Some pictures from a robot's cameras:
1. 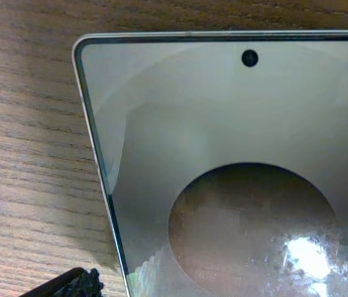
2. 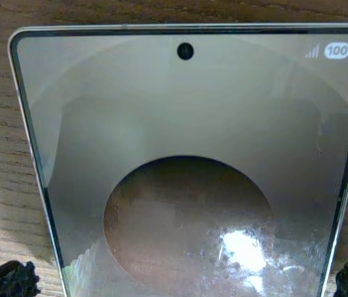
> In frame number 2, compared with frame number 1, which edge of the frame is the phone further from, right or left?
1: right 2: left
1
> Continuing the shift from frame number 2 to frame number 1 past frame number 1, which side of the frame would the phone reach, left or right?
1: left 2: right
2
